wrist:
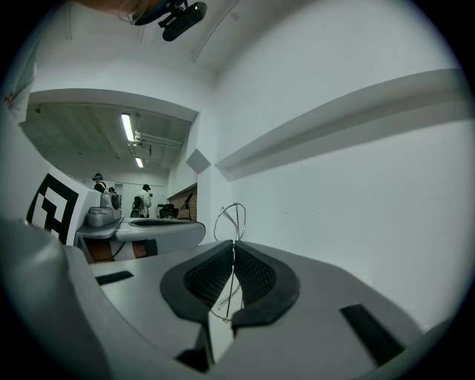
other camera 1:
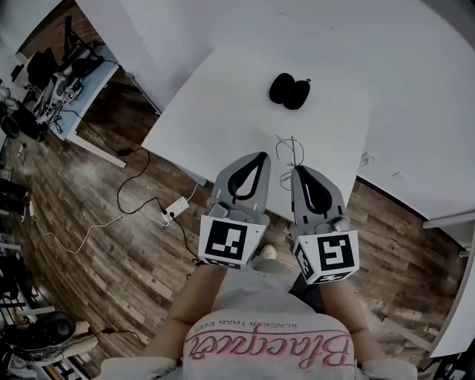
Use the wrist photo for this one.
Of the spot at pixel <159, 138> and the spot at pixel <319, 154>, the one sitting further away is the spot at pixel <159, 138>.
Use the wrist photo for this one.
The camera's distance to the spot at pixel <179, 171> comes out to 271 cm.
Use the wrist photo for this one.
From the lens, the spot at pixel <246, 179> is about 90 cm away.
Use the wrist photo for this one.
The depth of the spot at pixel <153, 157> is 414 cm.
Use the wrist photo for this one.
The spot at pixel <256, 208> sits 79 cm from the camera.
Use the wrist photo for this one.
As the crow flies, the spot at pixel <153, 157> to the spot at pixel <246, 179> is 510 cm.
